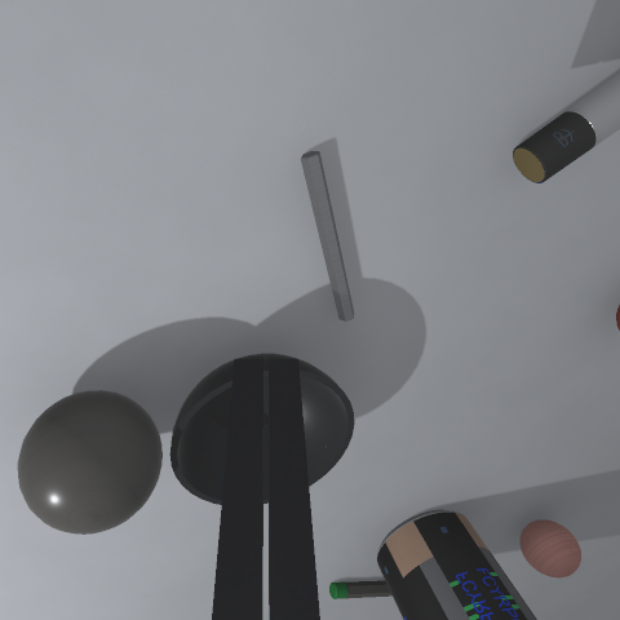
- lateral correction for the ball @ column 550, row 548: Right
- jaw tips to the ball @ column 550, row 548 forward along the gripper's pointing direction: 10.6 centimetres
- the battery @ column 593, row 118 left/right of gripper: Right
